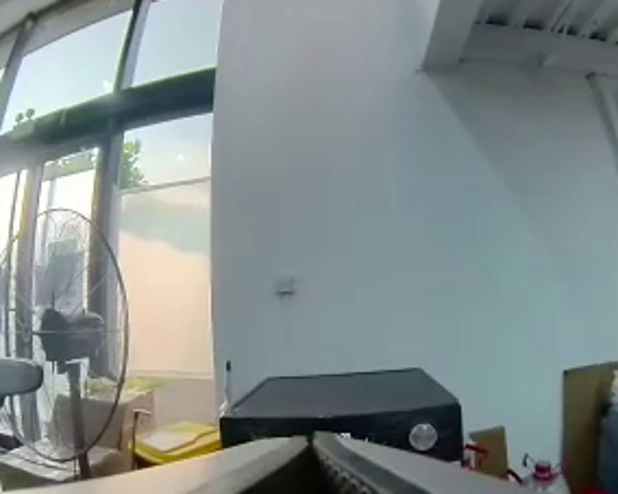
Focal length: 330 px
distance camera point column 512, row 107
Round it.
1.6 m
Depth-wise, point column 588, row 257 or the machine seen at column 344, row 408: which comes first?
the machine seen at column 344, row 408
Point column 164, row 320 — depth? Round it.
2.0 m
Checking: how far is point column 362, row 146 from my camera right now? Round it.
1.7 m
